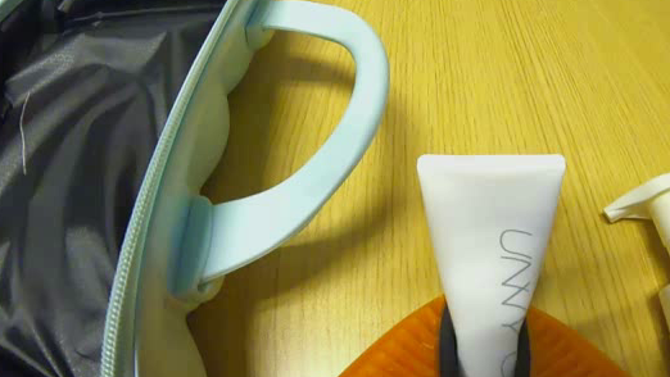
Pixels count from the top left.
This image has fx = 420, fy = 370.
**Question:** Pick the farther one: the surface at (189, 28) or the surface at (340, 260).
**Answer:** surface at (189, 28)

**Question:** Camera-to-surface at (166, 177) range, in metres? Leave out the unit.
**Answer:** 0.103

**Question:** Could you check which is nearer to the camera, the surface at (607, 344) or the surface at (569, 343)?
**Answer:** surface at (569, 343)

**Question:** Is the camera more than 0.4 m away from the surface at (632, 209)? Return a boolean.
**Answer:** false

